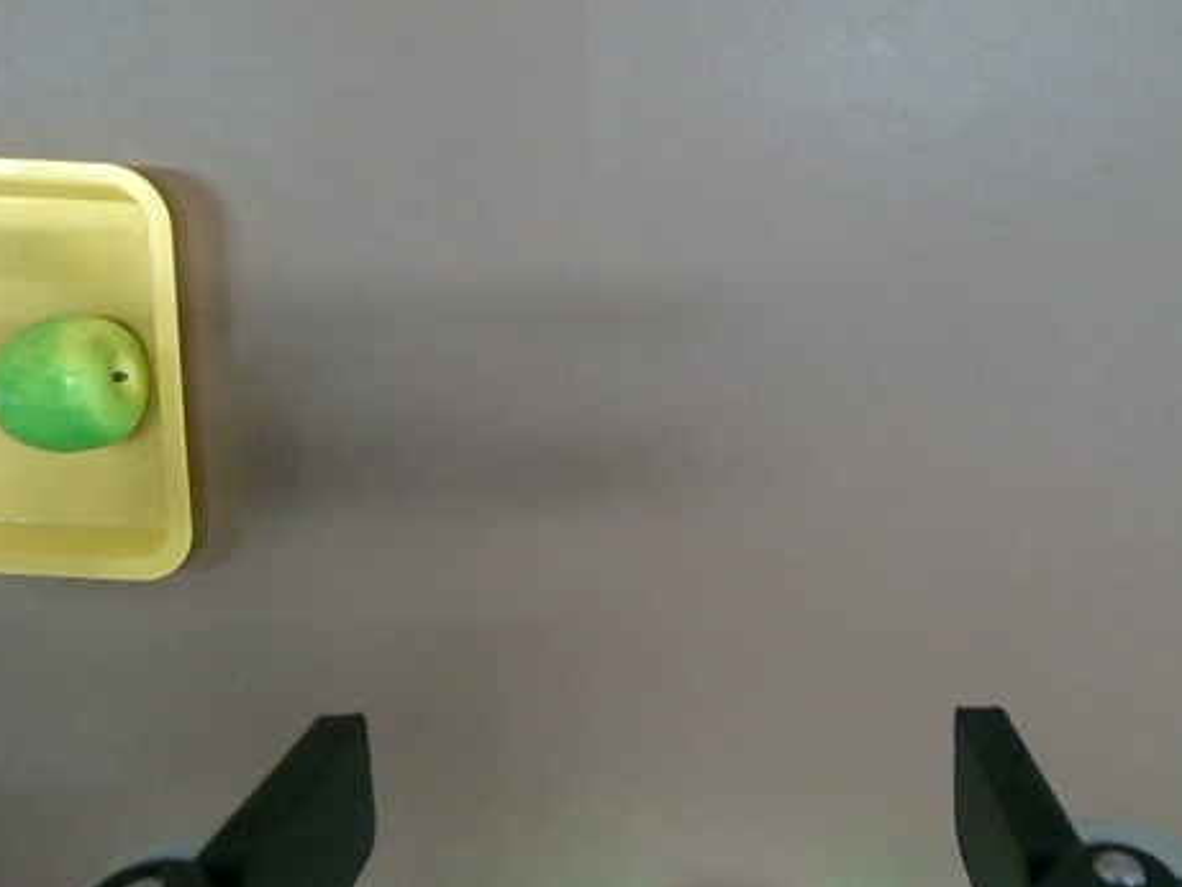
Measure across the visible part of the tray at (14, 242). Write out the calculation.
Physical span ≈ 26.6 cm
Edge pixels: (47, 162), (47, 575)
Span in pixels = 575 - 162 = 413 px
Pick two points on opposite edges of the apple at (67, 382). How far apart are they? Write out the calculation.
Physical span ≈ 7.9 cm
Edge pixels: (67, 319), (67, 452)
Span in pixels = 452 - 319 = 133 px
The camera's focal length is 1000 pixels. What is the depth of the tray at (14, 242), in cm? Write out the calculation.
Depth = focal length * physical span / span in pixels = 1000 * 26.6 / 413 = 64.4 cm
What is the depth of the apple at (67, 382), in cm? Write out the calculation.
Depth = focal length * physical span / span in pixels = 1000 * 7.9 / 133 = 59.4 cm
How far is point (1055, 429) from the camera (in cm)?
63.0
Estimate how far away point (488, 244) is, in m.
0.614
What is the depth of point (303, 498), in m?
0.655
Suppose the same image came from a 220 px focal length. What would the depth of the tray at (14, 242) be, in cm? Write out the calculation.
Depth = focal length * physical span / span in pixels = 220 * 26.6 / 413 = 14.2 cm
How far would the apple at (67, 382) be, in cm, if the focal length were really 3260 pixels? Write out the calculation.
Depth = focal length * physical span / span in pixels = 3260 * 7.9 / 133 = 193.6 cm
